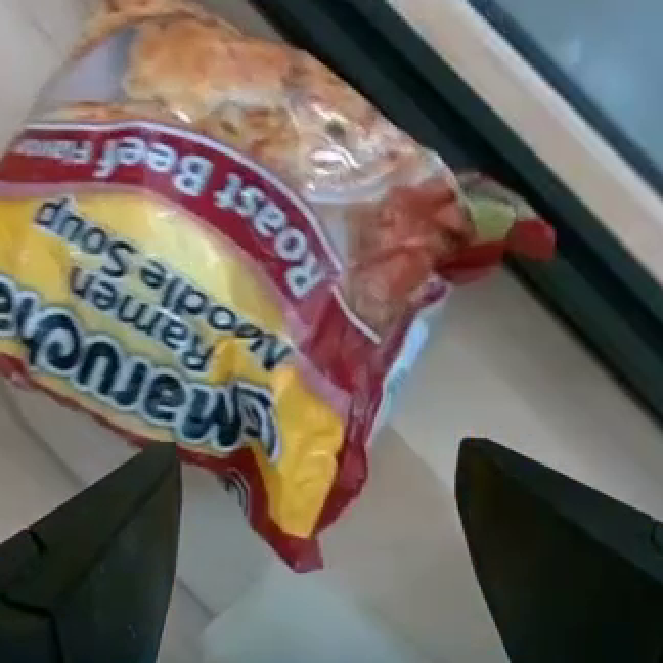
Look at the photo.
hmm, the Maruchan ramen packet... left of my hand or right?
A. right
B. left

B. left

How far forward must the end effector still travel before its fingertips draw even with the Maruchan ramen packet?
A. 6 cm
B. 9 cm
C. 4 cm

C. 4 cm

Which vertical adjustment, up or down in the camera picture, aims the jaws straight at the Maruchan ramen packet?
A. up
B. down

A. up

